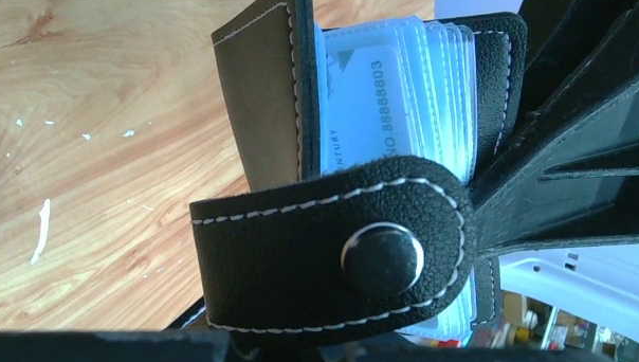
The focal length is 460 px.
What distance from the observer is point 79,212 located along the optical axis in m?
0.243

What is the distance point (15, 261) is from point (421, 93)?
0.718ft

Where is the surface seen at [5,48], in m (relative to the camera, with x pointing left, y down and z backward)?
(0.143, -0.060, -0.200)

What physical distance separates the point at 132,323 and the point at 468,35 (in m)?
0.270

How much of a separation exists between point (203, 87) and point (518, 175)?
0.233 meters

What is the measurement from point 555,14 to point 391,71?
0.073 metres

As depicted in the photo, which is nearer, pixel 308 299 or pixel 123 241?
pixel 308 299

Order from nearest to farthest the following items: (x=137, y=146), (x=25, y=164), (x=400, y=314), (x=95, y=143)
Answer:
(x=400, y=314)
(x=25, y=164)
(x=95, y=143)
(x=137, y=146)

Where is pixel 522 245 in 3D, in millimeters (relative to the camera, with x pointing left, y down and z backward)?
(-58, 18, -133)

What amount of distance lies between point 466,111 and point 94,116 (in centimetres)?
20.8

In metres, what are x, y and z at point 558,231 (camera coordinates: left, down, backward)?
(-0.071, 0.015, -0.140)

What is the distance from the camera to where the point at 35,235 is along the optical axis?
0.225 m

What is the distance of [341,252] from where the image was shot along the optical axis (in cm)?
7.2

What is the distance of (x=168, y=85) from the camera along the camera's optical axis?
0.279 meters

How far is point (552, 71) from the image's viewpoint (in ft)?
0.454

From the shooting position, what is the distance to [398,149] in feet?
0.327

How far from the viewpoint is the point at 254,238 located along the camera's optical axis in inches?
2.91

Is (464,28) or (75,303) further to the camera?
(75,303)

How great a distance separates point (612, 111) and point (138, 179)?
23.8 centimetres

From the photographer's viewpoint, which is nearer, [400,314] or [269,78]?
[400,314]

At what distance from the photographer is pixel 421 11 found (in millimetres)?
583

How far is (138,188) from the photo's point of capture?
0.895 ft

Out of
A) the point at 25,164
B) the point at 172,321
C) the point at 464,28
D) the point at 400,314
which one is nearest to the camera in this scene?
the point at 400,314
